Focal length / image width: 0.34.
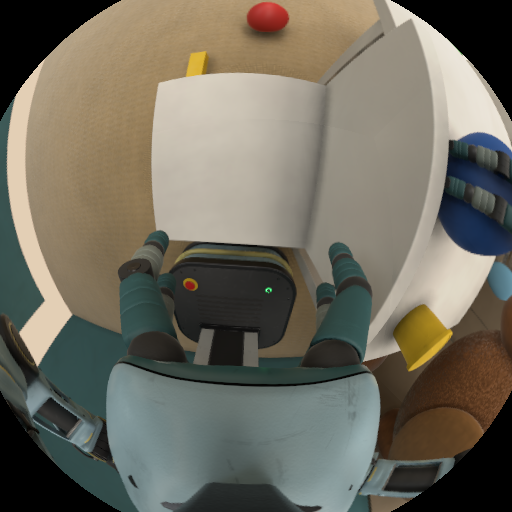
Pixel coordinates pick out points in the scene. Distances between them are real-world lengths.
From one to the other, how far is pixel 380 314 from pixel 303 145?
0.297m

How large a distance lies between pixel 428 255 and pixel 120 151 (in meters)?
0.998

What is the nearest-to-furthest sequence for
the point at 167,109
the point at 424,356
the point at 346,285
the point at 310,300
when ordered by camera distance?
1. the point at 346,285
2. the point at 424,356
3. the point at 167,109
4. the point at 310,300

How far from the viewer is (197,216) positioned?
0.335m

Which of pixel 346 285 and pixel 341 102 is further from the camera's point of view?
pixel 341 102

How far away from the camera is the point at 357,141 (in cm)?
15.7

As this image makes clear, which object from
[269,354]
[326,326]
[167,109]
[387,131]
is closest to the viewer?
[326,326]

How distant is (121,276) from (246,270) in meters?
0.433

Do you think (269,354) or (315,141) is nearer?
(315,141)

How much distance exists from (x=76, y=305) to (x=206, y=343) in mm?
1630

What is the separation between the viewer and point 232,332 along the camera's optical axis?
592 millimetres

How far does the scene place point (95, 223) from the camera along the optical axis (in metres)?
0.642

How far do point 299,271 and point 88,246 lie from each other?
1220mm

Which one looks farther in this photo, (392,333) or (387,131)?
(392,333)

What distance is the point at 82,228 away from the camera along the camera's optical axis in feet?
2.125

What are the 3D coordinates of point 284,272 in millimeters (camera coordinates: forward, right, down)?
(502, 83, 48)

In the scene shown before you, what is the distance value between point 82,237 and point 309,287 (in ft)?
4.030

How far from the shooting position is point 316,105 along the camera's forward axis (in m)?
0.228

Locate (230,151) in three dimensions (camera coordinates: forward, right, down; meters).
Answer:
(0.276, -0.046, -0.190)

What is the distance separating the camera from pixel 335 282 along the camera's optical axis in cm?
8.7

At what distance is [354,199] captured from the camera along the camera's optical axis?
0.180 metres

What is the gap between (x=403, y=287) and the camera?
11.5 cm

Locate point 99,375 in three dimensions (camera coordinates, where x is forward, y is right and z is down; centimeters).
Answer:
(70.7, -118.9, 90.8)
